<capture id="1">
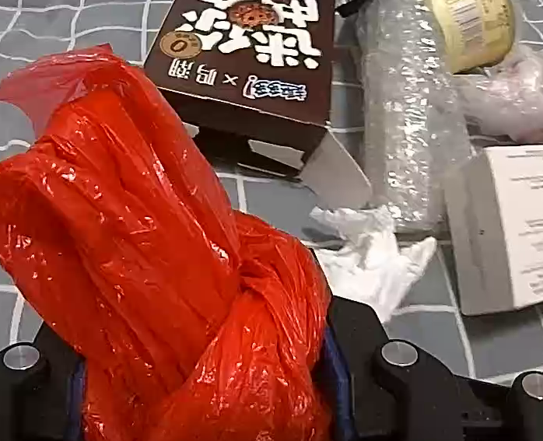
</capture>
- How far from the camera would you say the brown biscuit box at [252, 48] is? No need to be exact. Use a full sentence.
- The brown biscuit box at [252, 48] sits 23 centimetres from the camera.
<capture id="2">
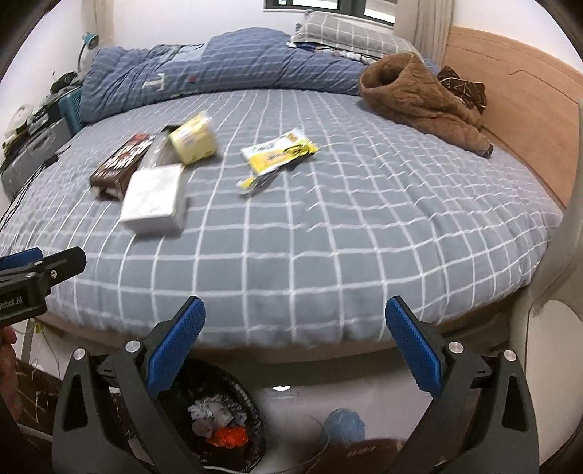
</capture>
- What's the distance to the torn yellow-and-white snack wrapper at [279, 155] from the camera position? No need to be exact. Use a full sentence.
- Seen from the camera, the torn yellow-and-white snack wrapper at [279, 155] lies at a depth of 34 centimetres.
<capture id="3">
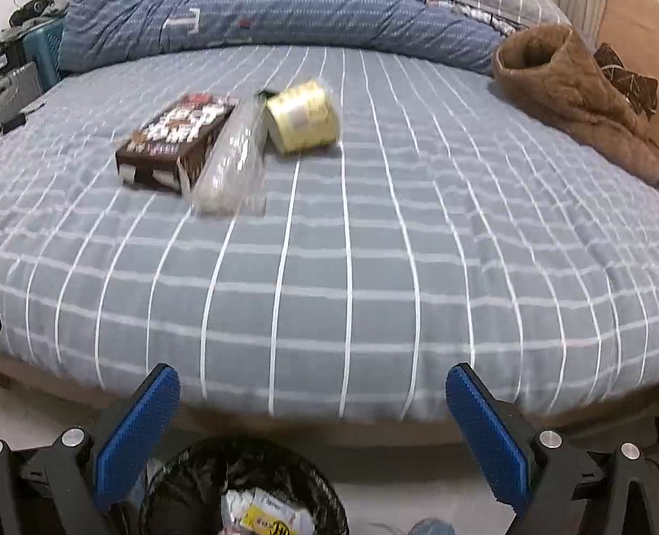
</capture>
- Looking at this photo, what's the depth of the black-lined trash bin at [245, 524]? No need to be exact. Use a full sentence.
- The camera sees the black-lined trash bin at [245, 524] at a depth of 46 centimetres.
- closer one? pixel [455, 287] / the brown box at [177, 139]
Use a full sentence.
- From the camera's viewpoint, the closer of pixel [455, 287] and the brown box at [177, 139] is pixel [455, 287].
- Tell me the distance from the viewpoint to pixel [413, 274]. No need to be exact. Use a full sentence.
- Looking through the camera, pixel [413, 274] is about 25 centimetres away.
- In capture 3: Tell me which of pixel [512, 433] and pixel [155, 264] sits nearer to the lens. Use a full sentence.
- Of pixel [512, 433] and pixel [155, 264], the shallower in depth is pixel [512, 433].
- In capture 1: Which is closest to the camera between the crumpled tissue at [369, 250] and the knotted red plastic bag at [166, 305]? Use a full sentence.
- Weighing the crumpled tissue at [369, 250] against the knotted red plastic bag at [166, 305] for camera distance, the nearer is the knotted red plastic bag.
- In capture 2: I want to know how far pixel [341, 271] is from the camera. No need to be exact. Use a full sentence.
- Judging by eye, pixel [341, 271] is 22 centimetres from the camera.
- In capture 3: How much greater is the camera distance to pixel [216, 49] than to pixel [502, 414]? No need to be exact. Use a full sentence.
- Compared with pixel [502, 414], pixel [216, 49] is farther from the lens by 73 centimetres.
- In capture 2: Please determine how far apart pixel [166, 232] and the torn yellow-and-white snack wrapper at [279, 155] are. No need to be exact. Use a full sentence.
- distance from pixel [166, 232] to the torn yellow-and-white snack wrapper at [279, 155] is roughly 21 centimetres
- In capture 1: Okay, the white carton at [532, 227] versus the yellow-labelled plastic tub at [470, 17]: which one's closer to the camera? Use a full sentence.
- From the camera's viewpoint, the closer of the white carton at [532, 227] and the yellow-labelled plastic tub at [470, 17] is the white carton.
